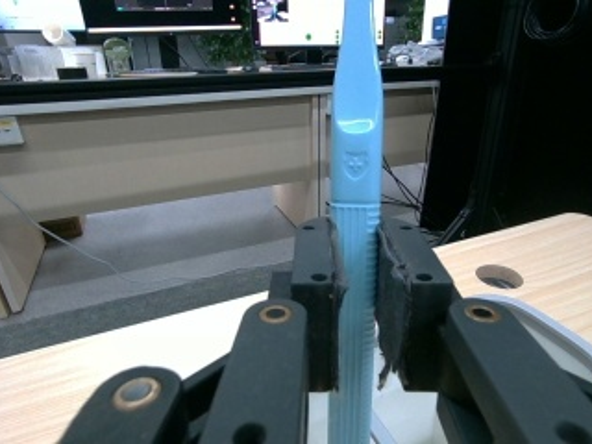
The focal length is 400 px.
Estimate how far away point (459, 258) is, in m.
0.484
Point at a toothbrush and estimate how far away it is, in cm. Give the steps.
Position in the image: (356, 185)
Edge pixels: (331, 221), (378, 222)
Size in pixels = sqrt((378 - 331)**2 + (222 - 221)**2) = 47 px
Real size ~ 1.1 cm
Distance = focal length * real size / size in pixels = 400 * 1.1 / 47 = 9.4 cm
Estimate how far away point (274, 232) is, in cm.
201.6
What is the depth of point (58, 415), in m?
0.286
